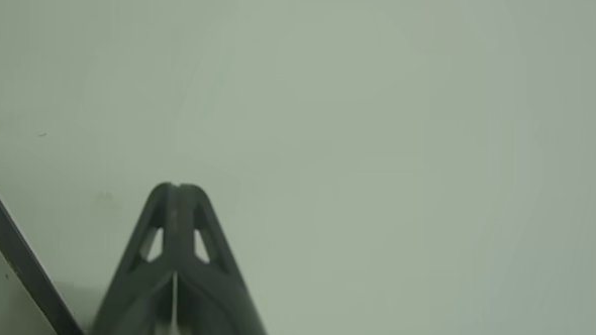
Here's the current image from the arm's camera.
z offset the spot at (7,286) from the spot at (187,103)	0.12 meters
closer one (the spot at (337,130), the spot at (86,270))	the spot at (337,130)
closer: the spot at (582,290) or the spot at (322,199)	the spot at (322,199)
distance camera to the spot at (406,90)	0.62 meters
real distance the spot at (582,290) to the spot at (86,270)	0.77 meters
